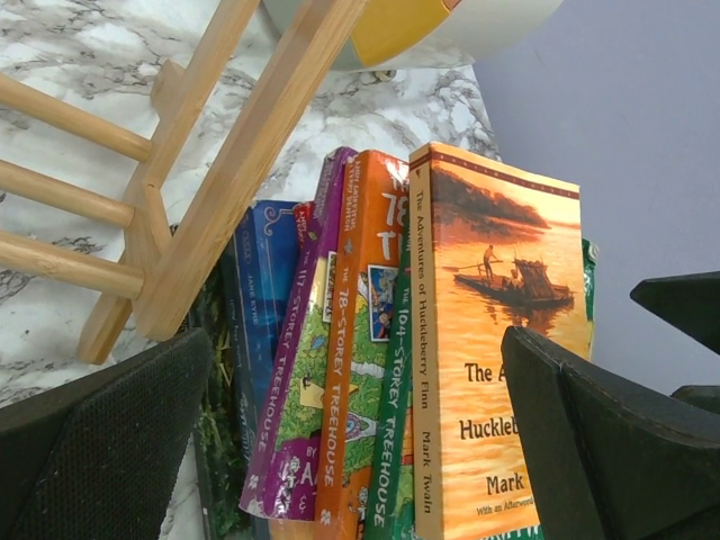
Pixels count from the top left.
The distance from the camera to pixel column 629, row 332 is 0.693 meters.
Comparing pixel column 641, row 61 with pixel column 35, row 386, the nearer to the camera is pixel column 35, row 386.
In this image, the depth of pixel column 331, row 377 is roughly 0.241 meters.
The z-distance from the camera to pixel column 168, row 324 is 0.219 meters.
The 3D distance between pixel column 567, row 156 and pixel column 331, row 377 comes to 0.577 meters.
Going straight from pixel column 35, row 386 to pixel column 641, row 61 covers 0.699 meters.
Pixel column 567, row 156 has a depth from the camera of 0.680 meters.
